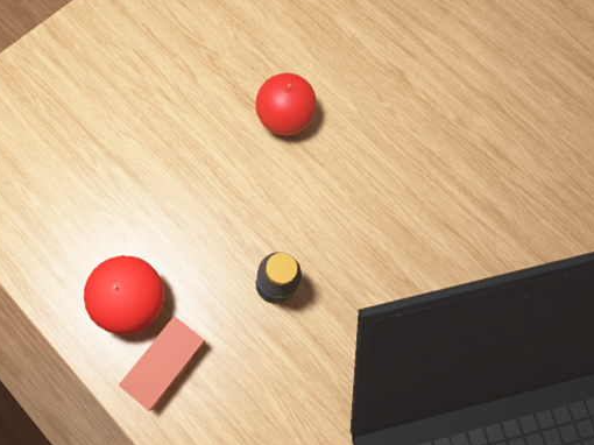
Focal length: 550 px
(1) nearer the camera? the laptop at x=537, y=421 or point x=379, y=318
[a] the laptop at x=537, y=421
[b] point x=379, y=318
Solution: [b] point x=379, y=318
(2) Depth of point x=572, y=345 from the viewer?
[a] 28cm
[b] 110cm
[c] 56cm
[d] 218cm
Solution: [c] 56cm
(3) Camera-to-point x=557, y=416 range?
[a] 101cm
[b] 61cm
Solution: [b] 61cm
